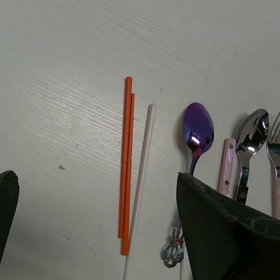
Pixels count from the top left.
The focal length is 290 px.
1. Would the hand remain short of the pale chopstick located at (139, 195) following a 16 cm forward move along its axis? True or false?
false
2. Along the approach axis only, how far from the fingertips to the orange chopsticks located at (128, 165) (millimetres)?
approx. 111 mm
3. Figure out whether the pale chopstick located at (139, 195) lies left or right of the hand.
right
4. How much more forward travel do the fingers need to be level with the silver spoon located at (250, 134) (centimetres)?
approx. 15.1 cm
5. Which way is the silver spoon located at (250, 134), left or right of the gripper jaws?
right
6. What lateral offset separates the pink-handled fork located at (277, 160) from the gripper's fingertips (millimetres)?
231 mm right
